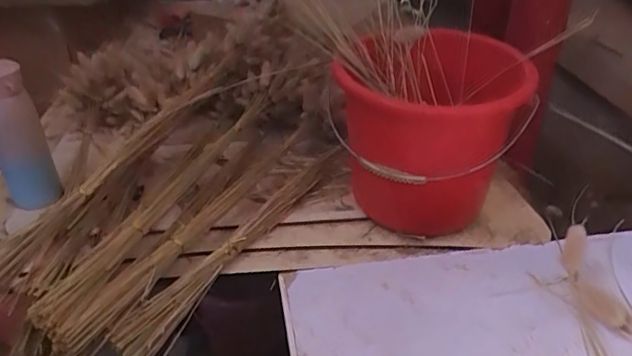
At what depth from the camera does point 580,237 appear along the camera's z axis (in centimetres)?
48.9

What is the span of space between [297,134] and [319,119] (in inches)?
1.87

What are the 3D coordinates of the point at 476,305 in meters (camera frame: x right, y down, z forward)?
(0.146, 0.117, 0.483)

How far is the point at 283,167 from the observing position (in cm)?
76.3

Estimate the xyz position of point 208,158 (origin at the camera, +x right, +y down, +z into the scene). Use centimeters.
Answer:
(-14.5, -2.7, 71.3)

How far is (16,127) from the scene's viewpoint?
0.647 metres

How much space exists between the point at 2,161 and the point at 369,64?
481 mm

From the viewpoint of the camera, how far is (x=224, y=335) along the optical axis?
1014mm

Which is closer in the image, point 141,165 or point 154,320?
point 154,320

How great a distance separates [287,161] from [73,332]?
0.384 metres

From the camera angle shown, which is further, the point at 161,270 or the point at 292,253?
the point at 292,253

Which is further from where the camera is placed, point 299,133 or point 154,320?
point 299,133

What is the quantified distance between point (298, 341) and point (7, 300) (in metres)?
0.299

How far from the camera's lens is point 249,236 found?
2.111ft

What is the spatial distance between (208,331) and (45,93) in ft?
1.697

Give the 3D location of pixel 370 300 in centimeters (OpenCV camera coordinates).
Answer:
(5.1, 11.4, 49.4)

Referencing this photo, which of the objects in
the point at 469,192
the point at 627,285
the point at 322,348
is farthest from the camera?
the point at 469,192

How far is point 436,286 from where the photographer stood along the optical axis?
0.510 m

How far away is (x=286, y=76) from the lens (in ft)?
2.609

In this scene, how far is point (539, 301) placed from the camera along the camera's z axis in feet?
1.557

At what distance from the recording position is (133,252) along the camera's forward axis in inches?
24.92

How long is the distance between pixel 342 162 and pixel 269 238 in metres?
0.165

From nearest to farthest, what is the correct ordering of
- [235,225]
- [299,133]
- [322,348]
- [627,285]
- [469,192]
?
[322,348]
[627,285]
[469,192]
[235,225]
[299,133]
